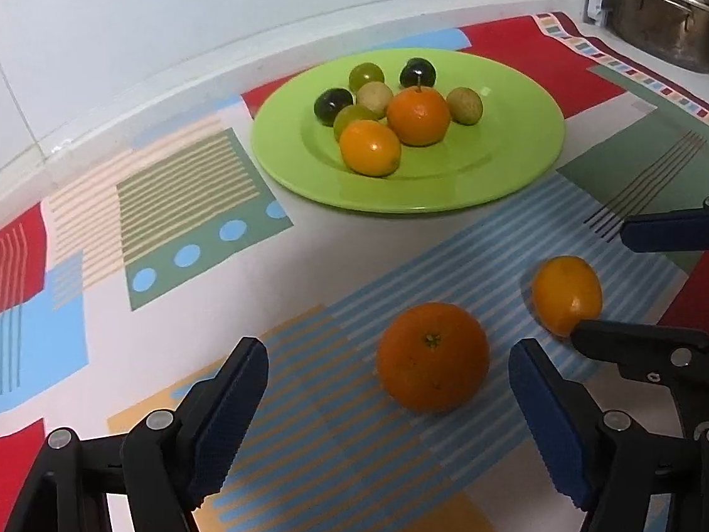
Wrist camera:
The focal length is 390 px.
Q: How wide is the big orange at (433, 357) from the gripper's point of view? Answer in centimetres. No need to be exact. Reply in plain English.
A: The real-world width of the big orange at (433, 357) is close to 4 centimetres.
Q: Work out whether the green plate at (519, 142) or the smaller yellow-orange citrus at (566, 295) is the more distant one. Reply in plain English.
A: In this photo, of the green plate at (519, 142) and the smaller yellow-orange citrus at (566, 295), the more distant one is the green plate.
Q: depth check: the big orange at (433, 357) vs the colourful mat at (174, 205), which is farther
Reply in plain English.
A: Comparing how far the big orange at (433, 357) and the colourful mat at (174, 205) are from the camera, the farther is the colourful mat.
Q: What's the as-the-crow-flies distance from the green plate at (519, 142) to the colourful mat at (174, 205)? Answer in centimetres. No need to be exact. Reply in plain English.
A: The direct distance between the green plate at (519, 142) and the colourful mat at (174, 205) works out to 23 centimetres.
